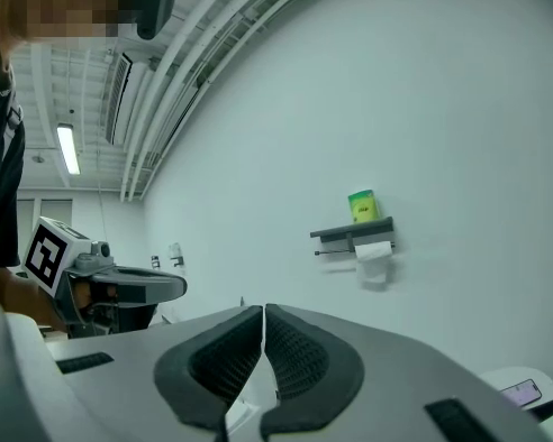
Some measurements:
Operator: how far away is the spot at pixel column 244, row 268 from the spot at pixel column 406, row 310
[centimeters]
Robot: 86cm
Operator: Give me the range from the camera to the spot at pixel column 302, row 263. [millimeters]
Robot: 767mm
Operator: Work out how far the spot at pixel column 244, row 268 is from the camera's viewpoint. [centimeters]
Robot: 102cm
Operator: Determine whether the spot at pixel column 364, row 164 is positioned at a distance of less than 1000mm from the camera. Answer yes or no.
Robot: yes
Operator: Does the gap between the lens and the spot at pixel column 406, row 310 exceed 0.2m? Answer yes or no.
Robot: yes
